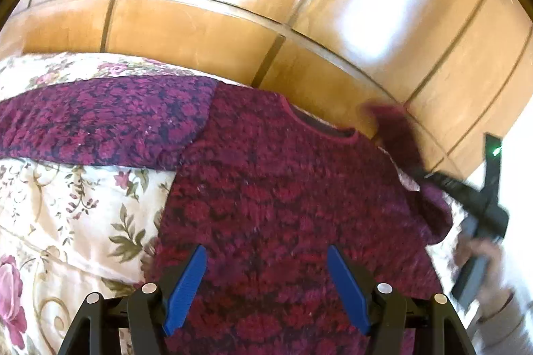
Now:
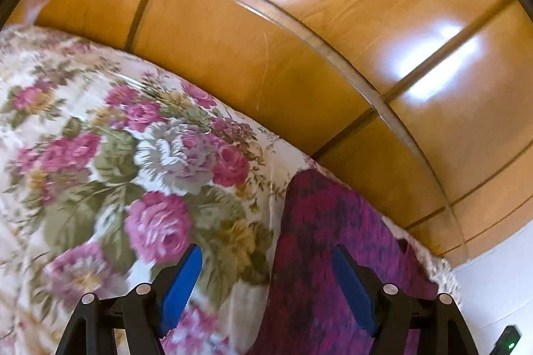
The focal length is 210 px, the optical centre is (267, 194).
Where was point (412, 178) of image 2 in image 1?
[346, 84]
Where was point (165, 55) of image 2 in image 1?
[129, 48]
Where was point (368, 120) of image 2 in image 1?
[281, 45]
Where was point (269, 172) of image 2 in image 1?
hidden
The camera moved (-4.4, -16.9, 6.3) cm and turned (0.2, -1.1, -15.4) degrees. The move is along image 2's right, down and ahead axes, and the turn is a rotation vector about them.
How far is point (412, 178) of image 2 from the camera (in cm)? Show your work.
In image 1: (346, 84)
Lens distortion: too large to triangulate
Depth by eye ~ 36.8 cm
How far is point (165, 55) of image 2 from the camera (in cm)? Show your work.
In image 1: (129, 48)
Lens distortion: too large to triangulate
Depth by eye ~ 24.1 cm
